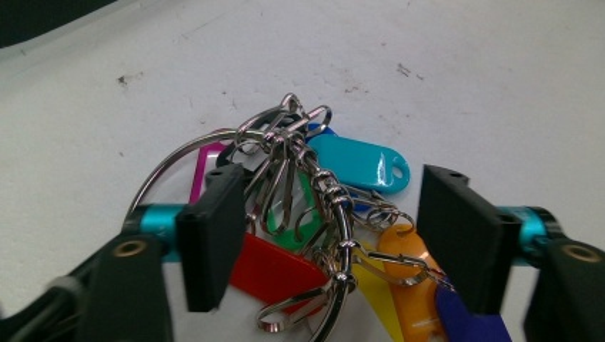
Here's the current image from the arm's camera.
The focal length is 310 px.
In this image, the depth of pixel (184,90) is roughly 15.4 cm.
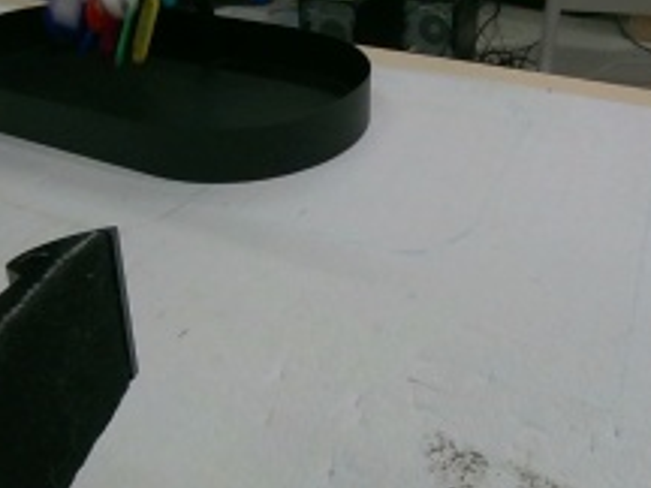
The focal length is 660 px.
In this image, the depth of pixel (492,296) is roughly 24.8 cm.
